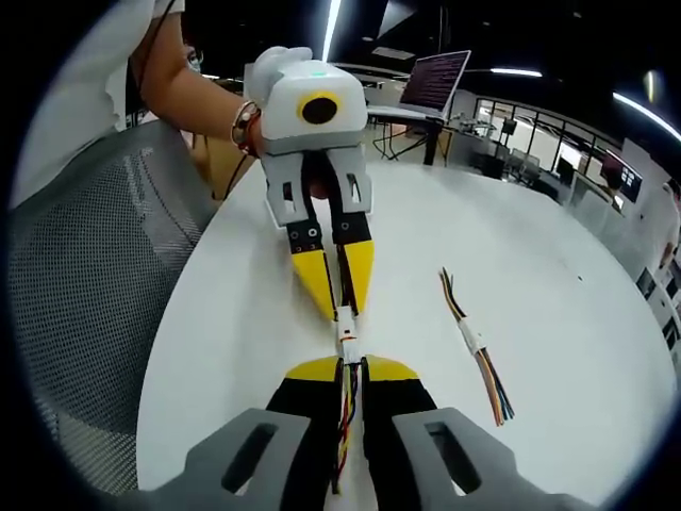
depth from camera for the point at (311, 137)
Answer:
approx. 14.2 centimetres
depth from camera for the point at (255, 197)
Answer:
approx. 33.1 centimetres
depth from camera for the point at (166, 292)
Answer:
approx. 18.5 centimetres
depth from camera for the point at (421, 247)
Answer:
approx. 25.7 centimetres
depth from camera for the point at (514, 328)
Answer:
approx. 16.7 centimetres
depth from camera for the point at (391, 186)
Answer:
approx. 40.8 centimetres
